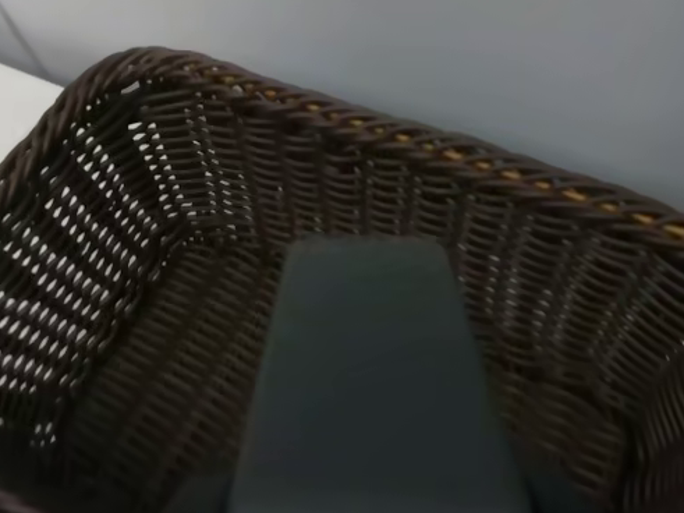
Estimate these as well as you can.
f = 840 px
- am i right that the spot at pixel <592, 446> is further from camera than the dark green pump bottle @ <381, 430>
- yes
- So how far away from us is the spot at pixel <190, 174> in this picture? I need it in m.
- 0.392 metres
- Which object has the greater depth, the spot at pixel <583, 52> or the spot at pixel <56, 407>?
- the spot at pixel <56, 407>
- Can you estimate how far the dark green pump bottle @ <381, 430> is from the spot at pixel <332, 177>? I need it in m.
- 0.258 metres
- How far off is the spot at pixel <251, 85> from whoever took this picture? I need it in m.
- 0.346 metres
